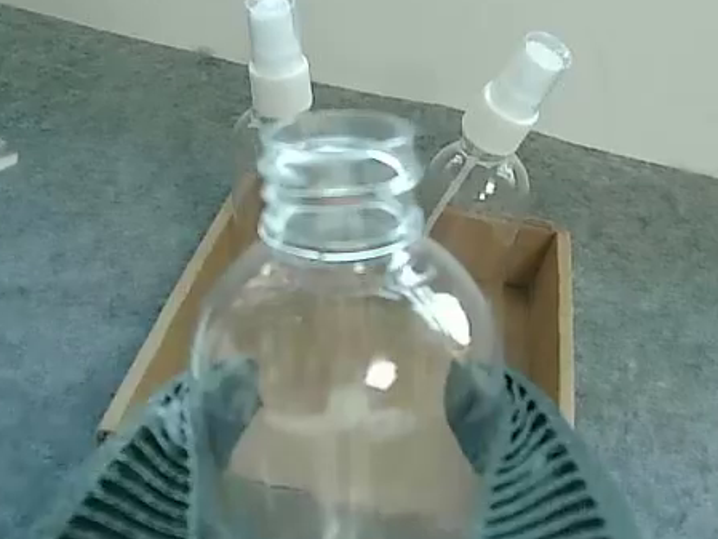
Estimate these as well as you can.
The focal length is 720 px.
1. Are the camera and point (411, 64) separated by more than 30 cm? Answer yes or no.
yes
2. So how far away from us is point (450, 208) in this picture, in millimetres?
approx. 292 mm
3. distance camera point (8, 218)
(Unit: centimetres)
approx. 36.5 cm
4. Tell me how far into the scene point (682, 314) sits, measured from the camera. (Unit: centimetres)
approx. 35.4 cm
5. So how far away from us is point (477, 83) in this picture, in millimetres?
approx. 452 mm
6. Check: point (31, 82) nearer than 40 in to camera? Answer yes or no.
yes
